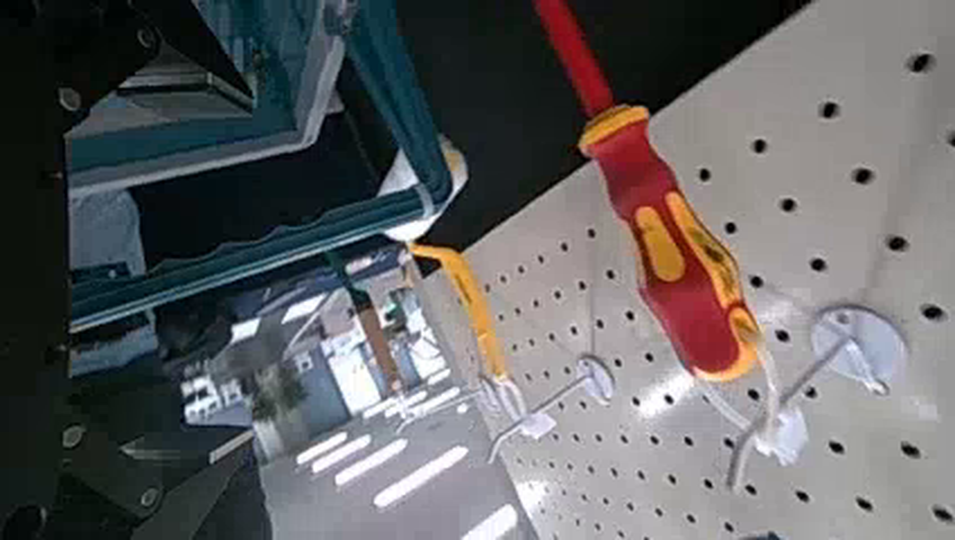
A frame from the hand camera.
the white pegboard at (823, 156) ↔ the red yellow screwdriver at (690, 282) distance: 98 millimeters
